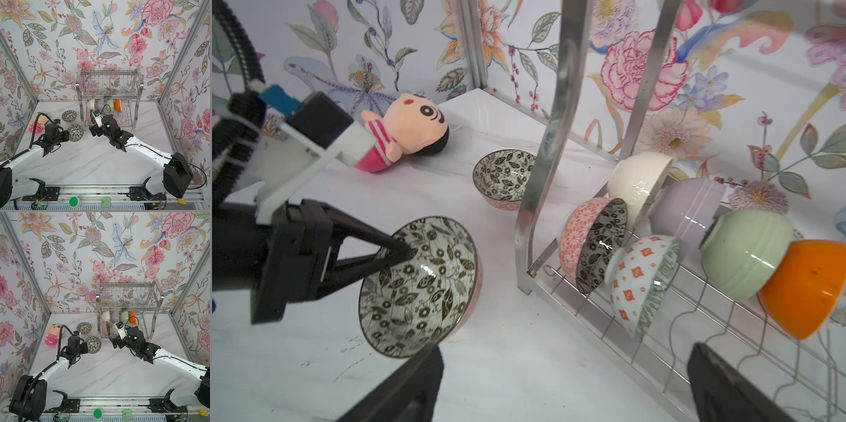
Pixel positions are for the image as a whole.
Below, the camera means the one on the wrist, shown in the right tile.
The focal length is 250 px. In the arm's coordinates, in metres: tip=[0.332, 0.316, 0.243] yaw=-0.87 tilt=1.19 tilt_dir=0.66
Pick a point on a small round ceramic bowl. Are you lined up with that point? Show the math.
Small round ceramic bowl: at (418, 288)
Where the gripper would land if lowered vertically: (541, 416)
Offset right in the picture: about -0.141 m
Offset up in the picture: about 0.102 m
Picture right, in the arm's axes = (cos(yaw), sin(yaw)) = (cos(-0.87), sin(-0.87)) = (0.645, -0.764)
Picture up, in the arm's axes = (-sin(yaw), cos(yaw)) = (0.764, 0.645)
Move = offset right * picture right + offset up * picture up = -0.141 * (0.645, -0.764) + 0.102 * (0.764, 0.645) = (-0.013, 0.174) m
Target = tip + move = (0.332, 0.316) + (-0.013, 0.174) = (0.319, 0.490) m
Distance to move = sqrt((-0.013)^2 + 0.174^2) = 0.174 m
Lined up (within 0.02 m)? 0.174 >= 0.02, so no
